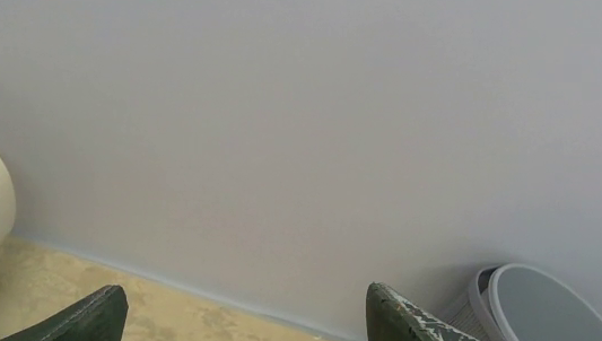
What is the distance between the camera and the surface at <552, 186> in cm? Answer: 71
ok so the surface at <347, 76> and the surface at <340, 261>, which one is further away from the camera in this shot Answer: surface at <340, 261>
Range to the surface at <568, 134> in cm? Answer: 66
